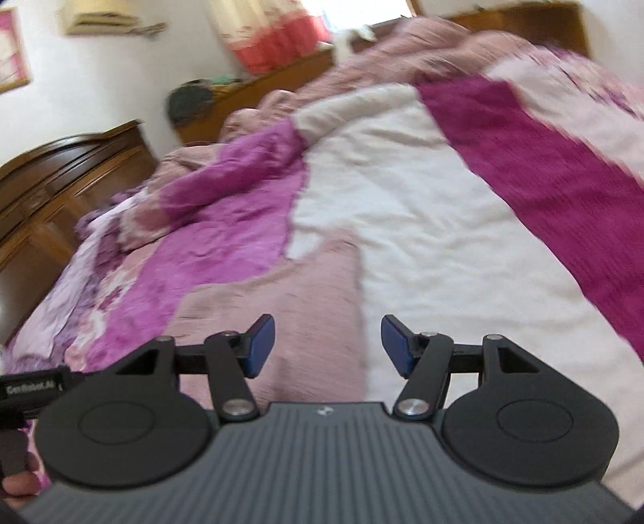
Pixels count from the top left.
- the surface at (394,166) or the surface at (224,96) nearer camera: The surface at (394,166)
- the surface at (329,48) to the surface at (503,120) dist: 1.98 m
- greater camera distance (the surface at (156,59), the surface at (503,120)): The surface at (156,59)
